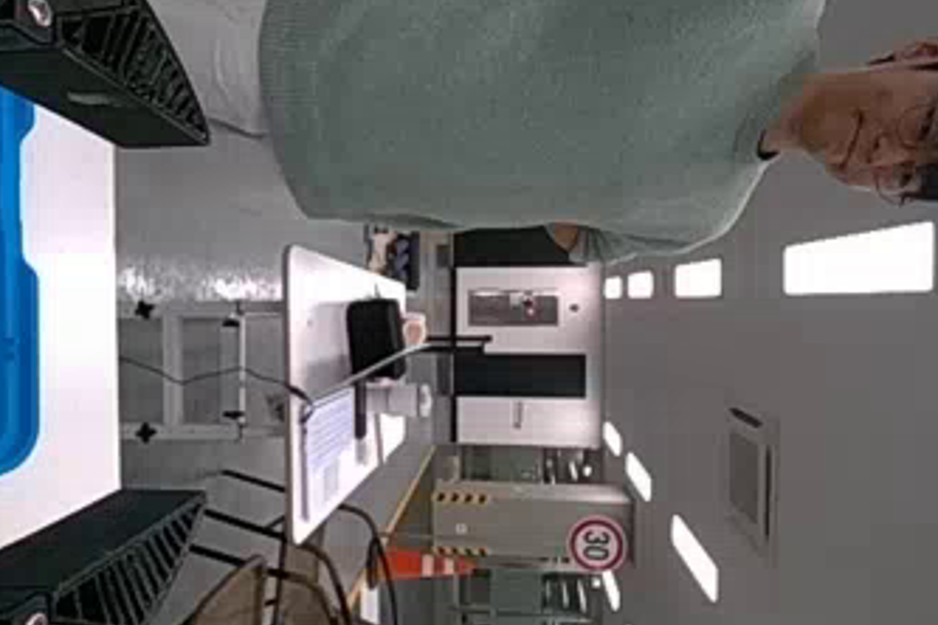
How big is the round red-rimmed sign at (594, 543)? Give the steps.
True span ~ 44.4 cm
Endpoints: (570, 543), (626, 543)
Span in the image = 626 - 570 = 56 px
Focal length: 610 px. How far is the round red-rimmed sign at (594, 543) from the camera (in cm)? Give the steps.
Distance = focal length * true span / span in the image = 610 * 44.4 / 56 = 483.6 cm
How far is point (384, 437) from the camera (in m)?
1.962
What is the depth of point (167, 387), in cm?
133.8
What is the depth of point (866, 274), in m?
2.666
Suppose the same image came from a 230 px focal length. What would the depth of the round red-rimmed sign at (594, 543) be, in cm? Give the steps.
Distance = focal length * true span / span in the image = 230 * 44.4 / 56 = 182.4 cm
